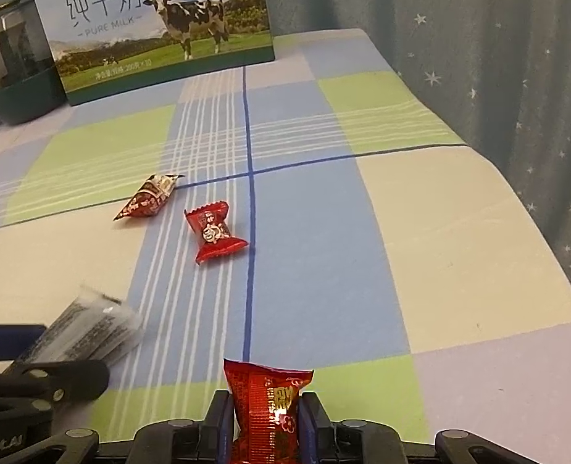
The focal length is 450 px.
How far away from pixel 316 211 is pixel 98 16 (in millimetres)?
403

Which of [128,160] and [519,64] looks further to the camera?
[519,64]

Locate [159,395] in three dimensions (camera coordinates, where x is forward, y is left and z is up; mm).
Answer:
(197, 58, -74)

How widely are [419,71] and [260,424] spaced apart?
2.490 feet

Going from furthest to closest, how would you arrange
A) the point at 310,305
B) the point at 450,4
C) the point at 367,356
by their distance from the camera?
the point at 450,4 > the point at 310,305 > the point at 367,356

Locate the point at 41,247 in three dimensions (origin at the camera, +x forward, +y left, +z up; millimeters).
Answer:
(305, 177, -7)

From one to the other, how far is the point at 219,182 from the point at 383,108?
165mm

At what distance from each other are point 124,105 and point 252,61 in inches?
6.40

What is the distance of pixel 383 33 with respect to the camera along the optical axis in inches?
28.32

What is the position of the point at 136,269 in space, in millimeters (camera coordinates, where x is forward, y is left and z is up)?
(270, 90, -22)

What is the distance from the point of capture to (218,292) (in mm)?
245

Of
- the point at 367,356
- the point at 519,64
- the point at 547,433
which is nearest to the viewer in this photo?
the point at 547,433

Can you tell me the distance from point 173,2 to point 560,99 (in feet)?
2.62

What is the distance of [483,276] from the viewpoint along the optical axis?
0.751 ft

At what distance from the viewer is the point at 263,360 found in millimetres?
207

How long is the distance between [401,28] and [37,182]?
0.61m

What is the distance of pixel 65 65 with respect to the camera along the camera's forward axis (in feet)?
1.70

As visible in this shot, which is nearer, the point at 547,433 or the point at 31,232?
the point at 547,433

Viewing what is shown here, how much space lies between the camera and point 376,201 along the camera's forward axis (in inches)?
11.44

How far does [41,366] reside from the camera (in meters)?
0.17

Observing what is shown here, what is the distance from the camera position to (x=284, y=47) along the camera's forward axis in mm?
594

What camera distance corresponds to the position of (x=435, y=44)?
28.65 inches

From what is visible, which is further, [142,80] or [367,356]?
[142,80]
